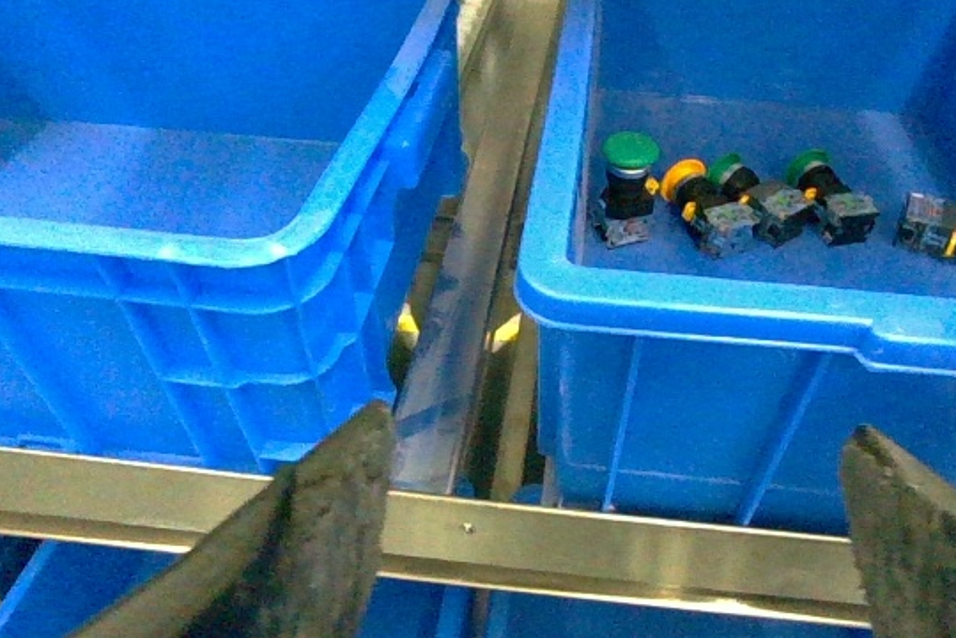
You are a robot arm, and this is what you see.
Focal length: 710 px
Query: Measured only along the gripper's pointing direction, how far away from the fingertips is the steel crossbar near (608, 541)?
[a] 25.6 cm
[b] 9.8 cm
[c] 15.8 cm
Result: [c] 15.8 cm
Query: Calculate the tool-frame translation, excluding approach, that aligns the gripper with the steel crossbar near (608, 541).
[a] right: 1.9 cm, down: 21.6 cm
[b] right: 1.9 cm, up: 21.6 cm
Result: [a] right: 1.9 cm, down: 21.6 cm
